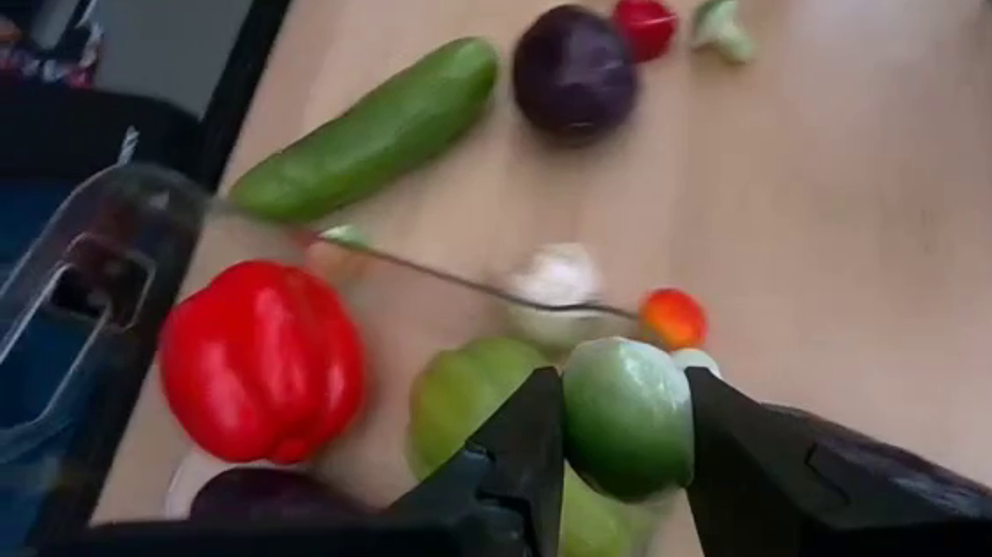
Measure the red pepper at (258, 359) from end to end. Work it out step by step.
Physical span ≈ 8.5 cm
Edges: (207, 283), (319, 451)
Span in pixels = √((319 - 207)² + (451 - 283)²) = 202 px
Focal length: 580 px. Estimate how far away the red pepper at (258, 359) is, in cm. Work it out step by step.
Distance from the camera = focal length · physical span / span in pixels = 580 · 8.5 / 202 = 24.4 cm
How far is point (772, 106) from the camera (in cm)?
29.8
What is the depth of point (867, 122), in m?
0.284
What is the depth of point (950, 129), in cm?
27.4
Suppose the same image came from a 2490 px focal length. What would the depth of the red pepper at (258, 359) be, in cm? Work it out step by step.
Distance from the camera = focal length · physical span / span in pixels = 2490 · 8.5 / 202 = 104.8 cm
